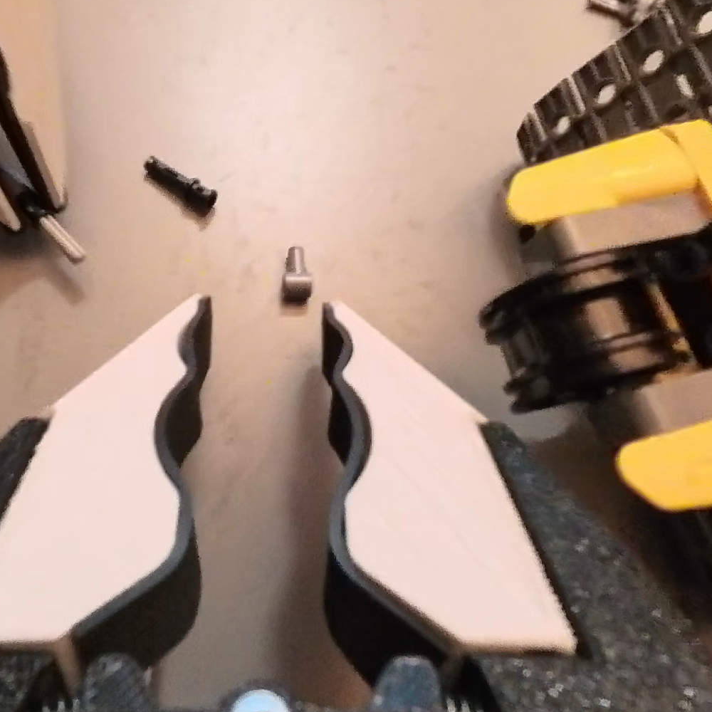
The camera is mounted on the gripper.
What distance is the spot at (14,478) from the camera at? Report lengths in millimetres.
76 mm

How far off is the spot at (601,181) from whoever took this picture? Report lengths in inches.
4.5 in

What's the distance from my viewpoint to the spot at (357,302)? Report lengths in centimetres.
17.5 cm

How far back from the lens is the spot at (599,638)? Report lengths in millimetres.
68 mm

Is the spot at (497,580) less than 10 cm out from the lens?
yes

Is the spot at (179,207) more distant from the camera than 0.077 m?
yes

